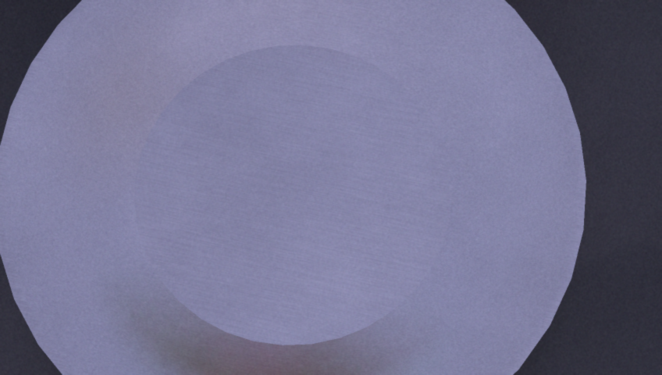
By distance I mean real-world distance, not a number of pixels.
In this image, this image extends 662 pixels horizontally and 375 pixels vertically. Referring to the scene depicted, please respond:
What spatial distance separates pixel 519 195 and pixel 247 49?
11.6 centimetres

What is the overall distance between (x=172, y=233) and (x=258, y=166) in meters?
0.039

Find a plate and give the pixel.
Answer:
(290, 188)

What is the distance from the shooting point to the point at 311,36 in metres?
0.368

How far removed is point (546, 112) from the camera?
340 millimetres

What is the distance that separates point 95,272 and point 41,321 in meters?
0.027

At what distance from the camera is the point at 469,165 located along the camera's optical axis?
1.145 feet

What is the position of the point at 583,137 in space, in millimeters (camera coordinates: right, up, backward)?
(94, 19, -360)

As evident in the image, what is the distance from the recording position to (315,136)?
356 millimetres

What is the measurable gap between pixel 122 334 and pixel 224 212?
2.20 inches

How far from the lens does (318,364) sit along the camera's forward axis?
0.325 meters

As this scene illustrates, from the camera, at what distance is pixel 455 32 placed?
356 mm

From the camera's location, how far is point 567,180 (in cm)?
33.0

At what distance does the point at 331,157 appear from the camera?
1.158 ft

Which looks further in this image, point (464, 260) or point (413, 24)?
point (413, 24)

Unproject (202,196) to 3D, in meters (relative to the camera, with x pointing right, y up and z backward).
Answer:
(-0.046, -0.003, -0.348)

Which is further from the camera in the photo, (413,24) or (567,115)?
(413,24)
